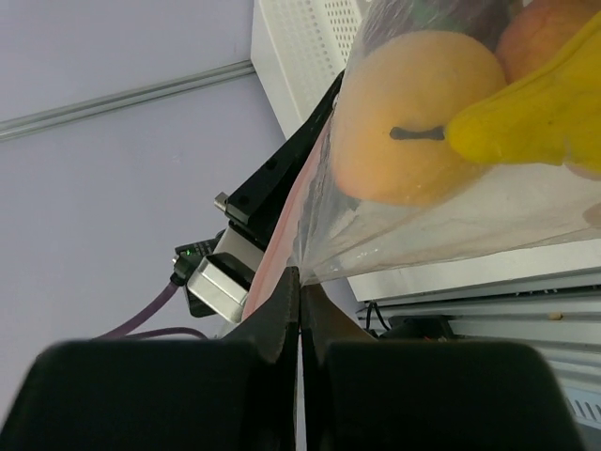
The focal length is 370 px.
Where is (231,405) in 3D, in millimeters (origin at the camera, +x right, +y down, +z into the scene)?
(-6, 15, 32)

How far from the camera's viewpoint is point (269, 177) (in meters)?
0.257

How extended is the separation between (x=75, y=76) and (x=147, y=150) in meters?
0.212

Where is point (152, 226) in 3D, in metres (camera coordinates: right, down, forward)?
(-0.362, -0.006, 0.875)

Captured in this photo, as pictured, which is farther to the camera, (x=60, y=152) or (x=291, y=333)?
(x=60, y=152)

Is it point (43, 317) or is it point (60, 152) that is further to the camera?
point (60, 152)

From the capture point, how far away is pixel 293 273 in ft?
0.443

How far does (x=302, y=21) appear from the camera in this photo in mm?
552

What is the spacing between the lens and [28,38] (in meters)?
0.669

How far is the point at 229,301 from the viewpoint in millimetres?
225

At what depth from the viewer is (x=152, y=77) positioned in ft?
2.962

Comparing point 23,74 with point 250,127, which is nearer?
point 23,74

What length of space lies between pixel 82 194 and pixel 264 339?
939 millimetres

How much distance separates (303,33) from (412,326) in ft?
1.624

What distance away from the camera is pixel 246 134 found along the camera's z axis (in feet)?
3.200

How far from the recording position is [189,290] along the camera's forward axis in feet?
0.747

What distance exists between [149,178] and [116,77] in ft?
0.799

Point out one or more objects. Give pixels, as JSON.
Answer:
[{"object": "fake food", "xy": [413, 131]}]
